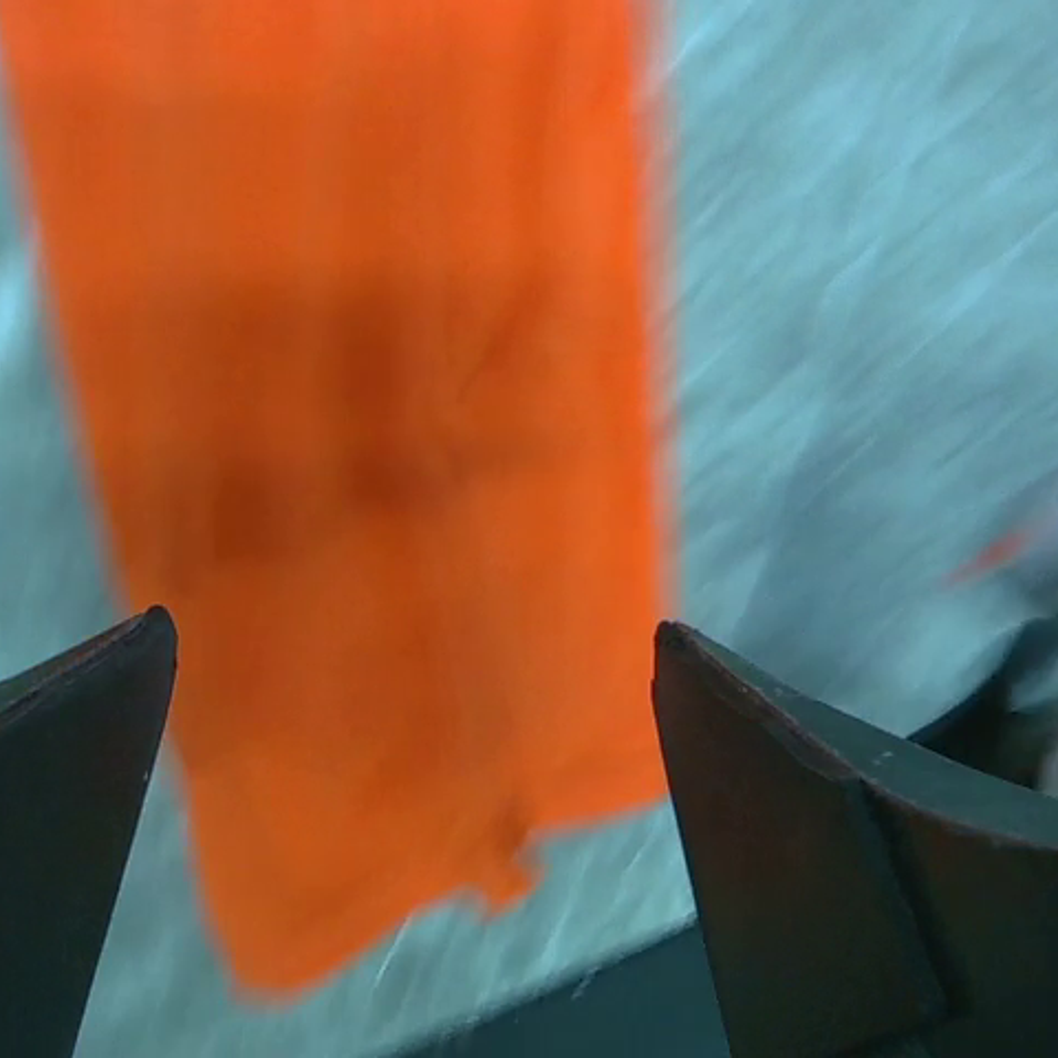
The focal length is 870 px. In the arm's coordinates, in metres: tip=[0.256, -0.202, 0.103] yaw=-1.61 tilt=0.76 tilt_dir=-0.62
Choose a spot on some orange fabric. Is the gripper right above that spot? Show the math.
Orange fabric: at (342, 225)
Where the gripper would land: (258, 514)
Gap right in the picture: about 0.025 m
Gap up in the picture: about 0.075 m
Picture right, in the arm's axes = (cos(yaw), sin(yaw)) = (cos(-1.61), sin(-1.61)) = (-0.039, -0.999)
Picture up, in the arm's axes = (-sin(yaw), cos(yaw)) = (0.999, -0.039)
Move = gap right * picture right + gap up * picture up = 0.025 * (-0.039, -0.999) + 0.075 * (0.999, -0.039) = (0.074, -0.028) m
Target = tip + move = (0.256, -0.202) + (0.074, -0.028) = (0.330, -0.230) m
Distance to move = sqrt(0.074^2 + (-0.028)^2) = 0.079 m
Lined up (within 0.02 m)? 0.079 >= 0.02, so no
